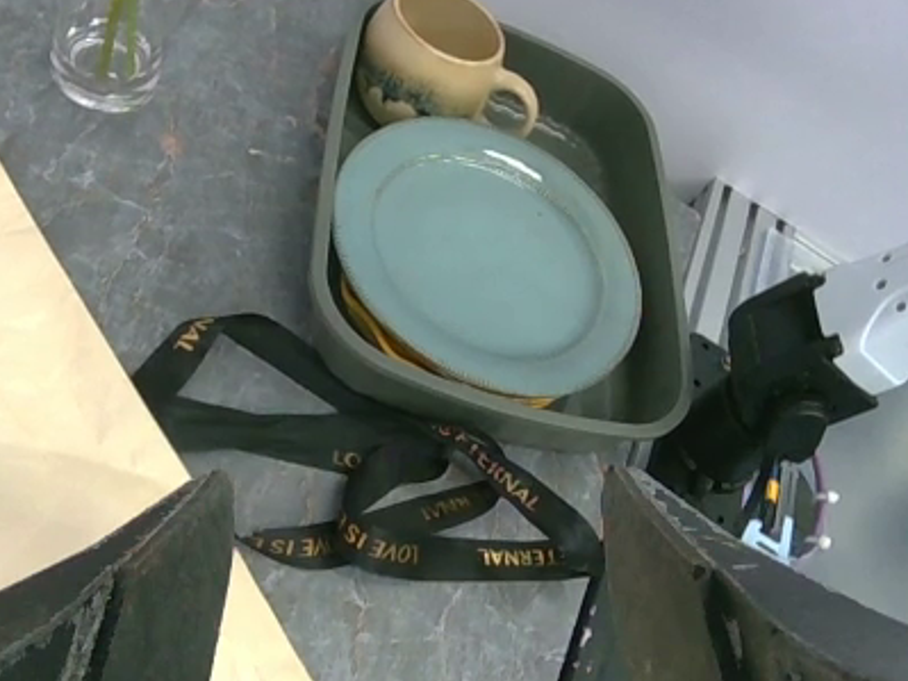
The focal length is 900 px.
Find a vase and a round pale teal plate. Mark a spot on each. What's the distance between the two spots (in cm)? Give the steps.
Vase: at (108, 51), depth ≈ 56.6 cm
Round pale teal plate: at (476, 247), depth ≈ 59.6 cm
Offset across the image ≈ 26.6 cm
Depth offset = 59.6 - 56.6 = 3.0 cm
Distance = √(offset across the image² + depth offset²) = √(26.6² + 3.0²) = 26.8 cm
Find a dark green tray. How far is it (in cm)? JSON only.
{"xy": [592, 126], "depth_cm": 73.9}
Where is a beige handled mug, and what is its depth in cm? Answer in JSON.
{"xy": [431, 51], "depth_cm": 59.3}
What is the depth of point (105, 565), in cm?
10.0
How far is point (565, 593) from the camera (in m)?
0.53
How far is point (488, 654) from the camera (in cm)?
48.6
